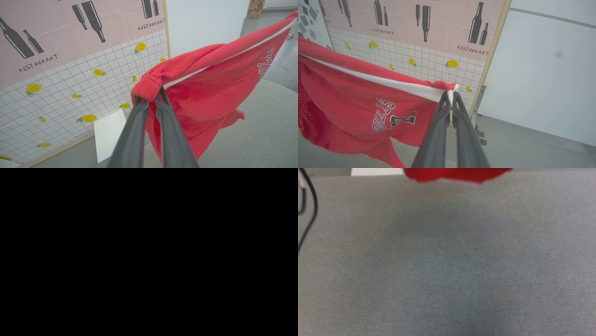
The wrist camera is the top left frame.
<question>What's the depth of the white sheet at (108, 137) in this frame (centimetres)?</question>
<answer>71.6 centimetres</answer>
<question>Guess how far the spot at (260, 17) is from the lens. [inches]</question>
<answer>94.0 inches</answer>
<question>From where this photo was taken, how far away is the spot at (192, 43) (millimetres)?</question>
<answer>1111 millimetres</answer>
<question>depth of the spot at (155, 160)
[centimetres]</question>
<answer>39.1 centimetres</answer>
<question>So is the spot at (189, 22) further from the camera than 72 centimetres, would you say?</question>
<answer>Yes</answer>
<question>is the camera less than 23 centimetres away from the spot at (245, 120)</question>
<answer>No</answer>
